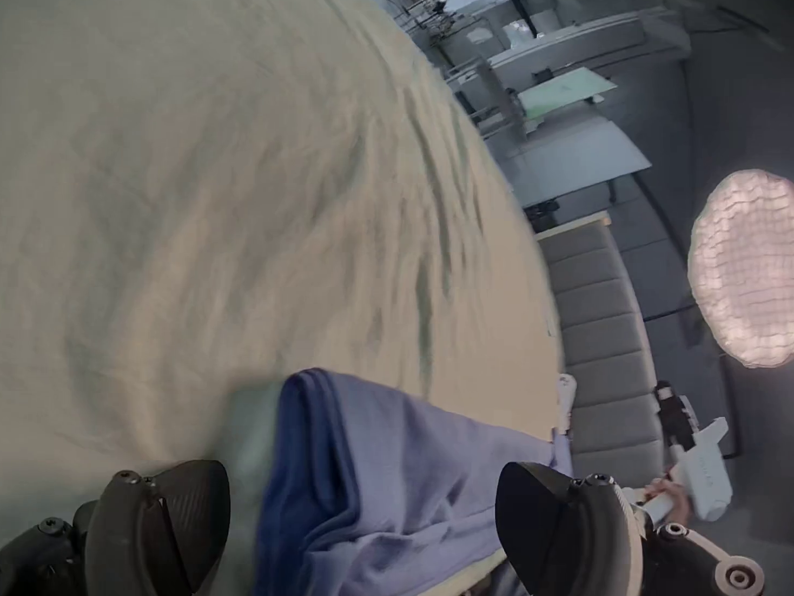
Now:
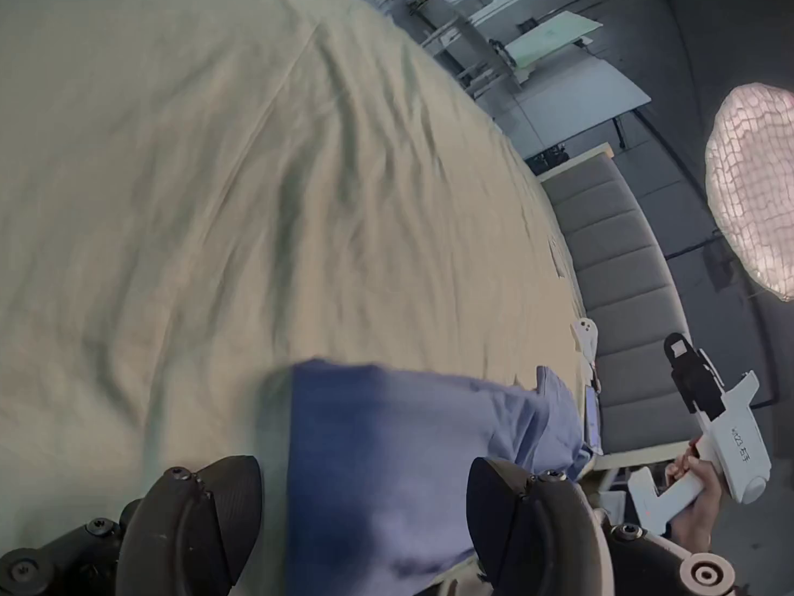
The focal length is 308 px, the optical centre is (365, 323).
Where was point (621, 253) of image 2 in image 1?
[604, 317]
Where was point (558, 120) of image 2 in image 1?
[559, 175]
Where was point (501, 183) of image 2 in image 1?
[515, 257]
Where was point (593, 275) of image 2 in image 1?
[576, 334]
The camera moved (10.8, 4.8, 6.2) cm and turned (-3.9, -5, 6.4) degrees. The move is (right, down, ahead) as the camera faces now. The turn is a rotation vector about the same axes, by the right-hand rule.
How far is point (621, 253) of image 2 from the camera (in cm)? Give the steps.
In image 1: (604, 317)
Lens distortion: too large to triangulate
Depth ≈ 80.4 cm
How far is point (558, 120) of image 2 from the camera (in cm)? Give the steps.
In image 1: (559, 175)
Lens distortion: too large to triangulate
Depth ≈ 213.5 cm
